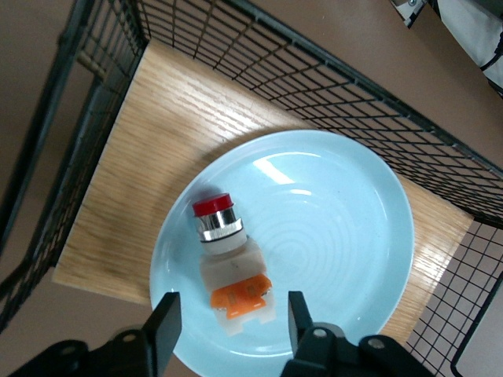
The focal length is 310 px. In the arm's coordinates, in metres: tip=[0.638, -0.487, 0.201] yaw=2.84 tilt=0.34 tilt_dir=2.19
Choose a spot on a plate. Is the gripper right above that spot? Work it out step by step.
Plate: at (338, 228)
Where the gripper would land: (230, 296)
Error right in the image: about 0.088 m
Error up in the image: about 0.016 m
Image right, in the arm's axes = (cos(yaw), sin(yaw)) = (cos(2.84), sin(2.84)) = (-0.955, 0.297)
Image up, in the arm's axes = (-sin(yaw), cos(yaw)) = (-0.297, -0.955)
Move = error right * image right + error up * image up = 0.088 * (-0.955, 0.297) + 0.016 * (-0.297, -0.955) = (-0.089, 0.011) m
Target = tip + move = (0.638, -0.487) + (-0.089, 0.011) = (0.549, -0.476) m
Length of the move = sqrt((-0.089)^2 + 0.011^2) = 0.090 m
Lined up (within 0.02 m)? 0.090 >= 0.02, so no
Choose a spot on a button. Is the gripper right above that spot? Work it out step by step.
Button: at (228, 263)
Where the gripper would land: (230, 296)
Error right in the image: about 0.001 m
Error up in the image: about 0.018 m
Image right, in the arm's axes = (cos(yaw), sin(yaw)) = (cos(2.84), sin(2.84)) = (-0.955, 0.297)
Image up, in the arm's axes = (-sin(yaw), cos(yaw)) = (-0.297, -0.955)
Move = error right * image right + error up * image up = 0.001 * (-0.955, 0.297) + 0.018 * (-0.297, -0.955) = (-0.006, -0.017) m
Target = tip + move = (0.638, -0.487) + (-0.006, -0.017) = (0.632, -0.504) m
Length of the move = sqrt((-0.006)^2 + (-0.017)^2) = 0.018 m
Lined up (within 0.02 m)? 0.018 < 0.02, so yes
